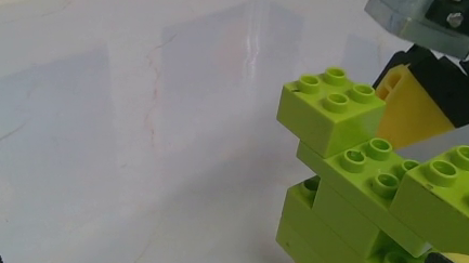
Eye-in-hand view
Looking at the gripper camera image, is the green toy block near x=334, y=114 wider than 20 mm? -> yes
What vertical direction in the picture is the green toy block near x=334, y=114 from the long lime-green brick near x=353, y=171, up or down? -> up
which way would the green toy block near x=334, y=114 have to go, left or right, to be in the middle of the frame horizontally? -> left
